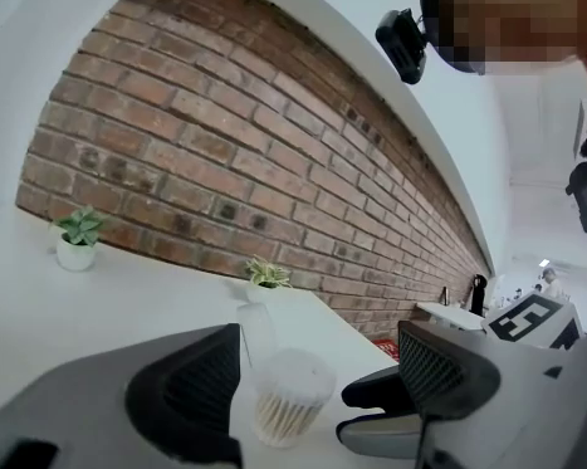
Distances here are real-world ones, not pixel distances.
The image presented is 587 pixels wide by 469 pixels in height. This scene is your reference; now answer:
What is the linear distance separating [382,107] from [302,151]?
391mm

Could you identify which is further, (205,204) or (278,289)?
(278,289)

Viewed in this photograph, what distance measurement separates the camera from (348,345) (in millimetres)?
318

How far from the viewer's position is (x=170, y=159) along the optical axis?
343mm

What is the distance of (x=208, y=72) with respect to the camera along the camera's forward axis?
1.076 feet

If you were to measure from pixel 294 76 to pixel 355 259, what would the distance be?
1.936ft

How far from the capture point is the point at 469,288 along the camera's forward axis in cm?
176.2

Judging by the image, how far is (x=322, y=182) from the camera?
51.3 centimetres

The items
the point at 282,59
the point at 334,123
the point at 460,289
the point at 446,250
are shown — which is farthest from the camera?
the point at 460,289

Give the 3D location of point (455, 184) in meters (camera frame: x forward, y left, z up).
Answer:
(0.756, -0.832, 0.264)

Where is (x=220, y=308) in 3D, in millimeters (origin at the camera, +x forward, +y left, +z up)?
(301, 123, -123)

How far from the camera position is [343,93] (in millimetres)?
482

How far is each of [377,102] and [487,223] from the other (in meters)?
1.472

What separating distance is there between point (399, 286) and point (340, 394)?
0.769m

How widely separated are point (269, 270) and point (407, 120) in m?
0.677

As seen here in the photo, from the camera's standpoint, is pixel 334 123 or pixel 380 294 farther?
pixel 380 294

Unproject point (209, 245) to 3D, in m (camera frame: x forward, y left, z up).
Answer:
(0.414, 0.188, -0.025)

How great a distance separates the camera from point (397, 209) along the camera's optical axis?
69.5 cm

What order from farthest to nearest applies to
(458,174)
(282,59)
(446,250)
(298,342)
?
(446,250) > (458,174) > (282,59) > (298,342)

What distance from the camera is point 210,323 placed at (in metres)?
0.254

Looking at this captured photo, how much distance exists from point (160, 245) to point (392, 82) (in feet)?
2.392

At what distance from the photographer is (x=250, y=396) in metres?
0.157
